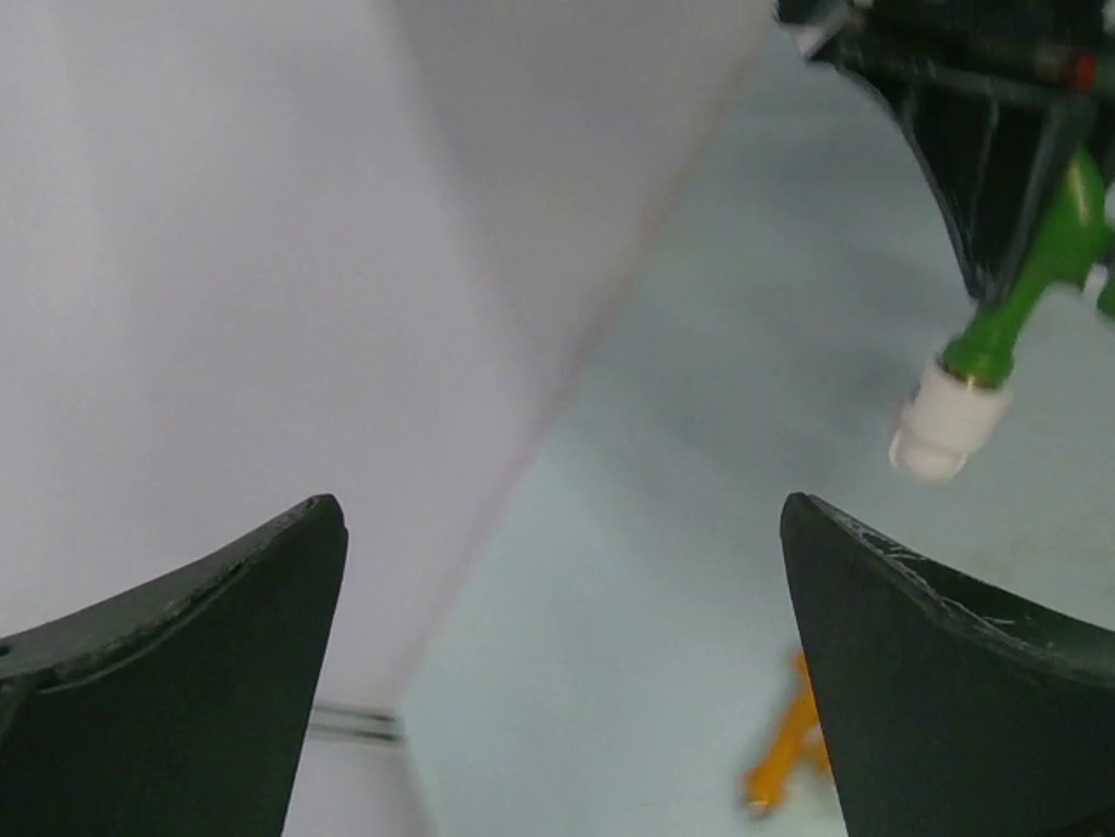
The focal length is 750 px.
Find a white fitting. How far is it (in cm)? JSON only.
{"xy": [952, 414], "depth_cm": 31.1}
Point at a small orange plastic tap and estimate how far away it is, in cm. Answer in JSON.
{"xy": [797, 741], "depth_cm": 48.4}
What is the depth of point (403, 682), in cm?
91.6
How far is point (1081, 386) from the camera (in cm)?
42.3
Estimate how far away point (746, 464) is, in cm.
60.3
